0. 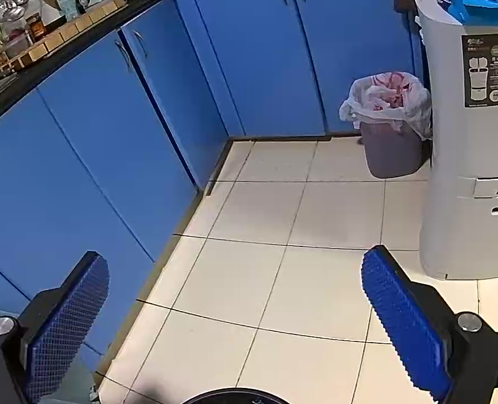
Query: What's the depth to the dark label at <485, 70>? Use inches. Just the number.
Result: 16.6
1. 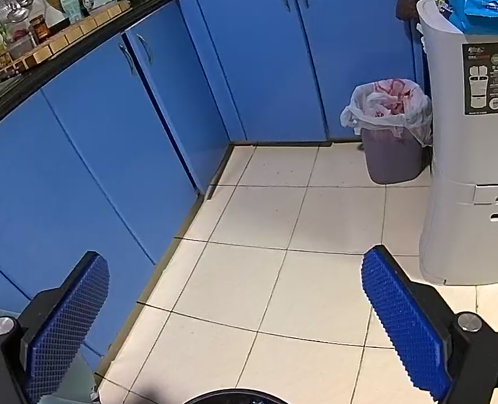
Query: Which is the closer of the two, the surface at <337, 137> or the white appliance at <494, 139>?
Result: white appliance at <494, 139>
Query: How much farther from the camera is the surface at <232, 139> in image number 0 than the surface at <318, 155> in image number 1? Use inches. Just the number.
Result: 8.2
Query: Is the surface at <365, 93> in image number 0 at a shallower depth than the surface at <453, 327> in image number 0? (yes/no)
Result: No.
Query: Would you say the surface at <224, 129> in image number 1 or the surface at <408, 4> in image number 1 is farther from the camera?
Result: surface at <224, 129> in image number 1
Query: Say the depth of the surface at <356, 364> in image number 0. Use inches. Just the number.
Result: 30.2
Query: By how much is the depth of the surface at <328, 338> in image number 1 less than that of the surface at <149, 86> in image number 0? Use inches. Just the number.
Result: 7.6
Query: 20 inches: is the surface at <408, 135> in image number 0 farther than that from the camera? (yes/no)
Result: Yes.
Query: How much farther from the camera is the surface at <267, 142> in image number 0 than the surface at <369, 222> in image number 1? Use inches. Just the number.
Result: 17.2
